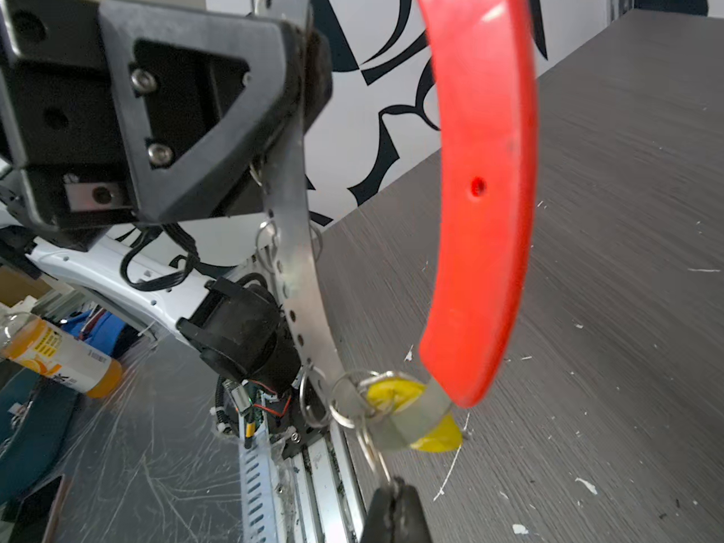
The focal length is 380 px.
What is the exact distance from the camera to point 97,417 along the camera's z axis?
2.131ft

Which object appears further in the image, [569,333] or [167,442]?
[167,442]

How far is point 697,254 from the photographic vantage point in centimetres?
32.8

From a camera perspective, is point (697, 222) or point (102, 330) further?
point (102, 330)

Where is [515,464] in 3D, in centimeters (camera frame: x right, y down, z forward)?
(13.0, 15.3, 30.0)

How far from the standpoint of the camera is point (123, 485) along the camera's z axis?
51.8 centimetres

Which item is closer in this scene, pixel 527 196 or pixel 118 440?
pixel 527 196

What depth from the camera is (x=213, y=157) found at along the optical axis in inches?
4.81

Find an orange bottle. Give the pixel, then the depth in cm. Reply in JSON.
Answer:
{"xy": [61, 354], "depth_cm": 62.4}

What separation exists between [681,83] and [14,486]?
107.7 cm

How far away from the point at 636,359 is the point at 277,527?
1.204 feet

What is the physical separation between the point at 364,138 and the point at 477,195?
658 mm

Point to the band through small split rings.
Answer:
(346, 398)

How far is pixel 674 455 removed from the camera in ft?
0.82

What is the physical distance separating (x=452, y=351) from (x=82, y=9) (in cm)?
15.2

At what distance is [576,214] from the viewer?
0.43m

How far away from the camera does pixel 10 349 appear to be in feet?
1.95

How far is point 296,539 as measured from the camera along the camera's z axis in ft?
1.16

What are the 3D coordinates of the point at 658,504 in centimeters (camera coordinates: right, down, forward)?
(20.8, 15.3, 23.9)
